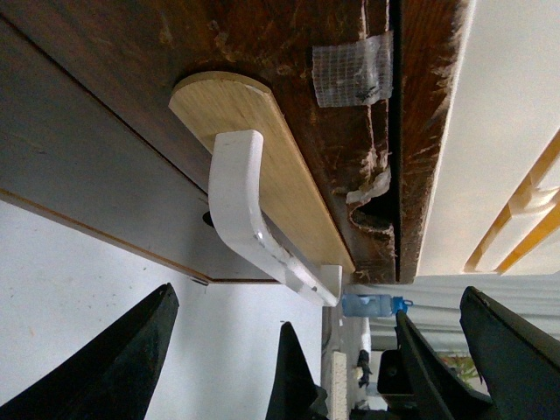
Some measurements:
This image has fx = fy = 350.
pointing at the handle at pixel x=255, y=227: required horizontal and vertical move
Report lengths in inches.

Approximately 0.6 in to the left and 0.7 in up.

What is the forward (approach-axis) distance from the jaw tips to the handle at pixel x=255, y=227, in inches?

Close to 0.2 in.

